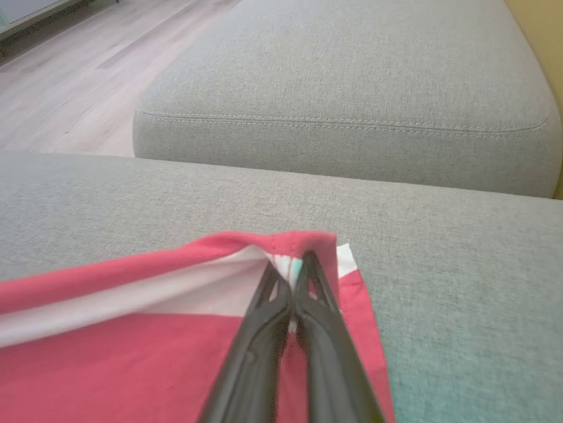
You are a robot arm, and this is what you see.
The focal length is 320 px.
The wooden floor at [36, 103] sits 139.7 centimeters from the camera.
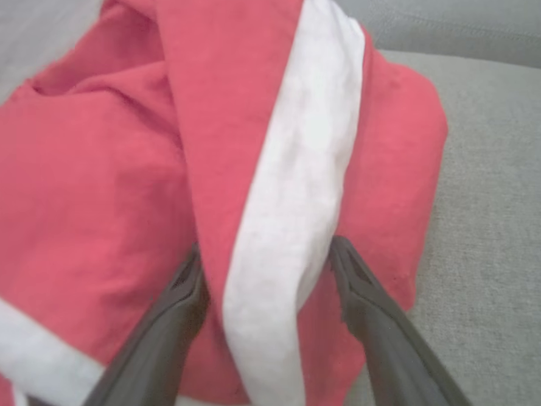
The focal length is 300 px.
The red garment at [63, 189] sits 8.0 centimeters from the camera.
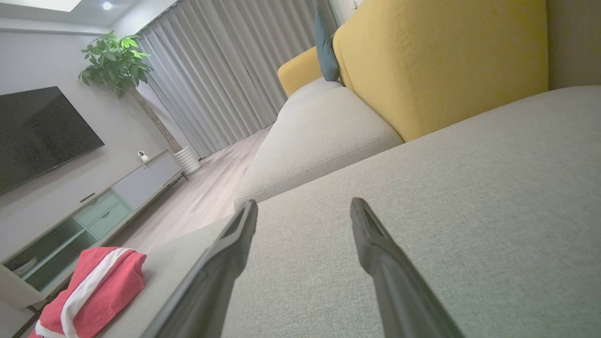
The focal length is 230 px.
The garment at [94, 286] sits 40.8 centimeters from the camera.
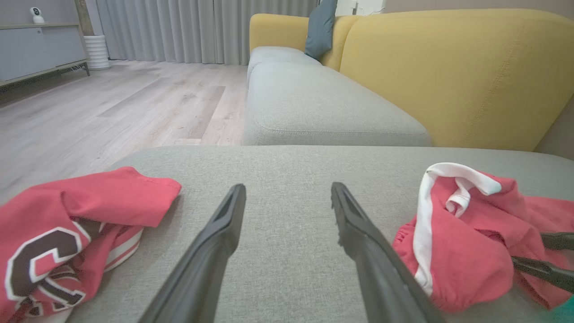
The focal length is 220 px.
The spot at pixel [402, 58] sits 85.9 centimeters from the camera.
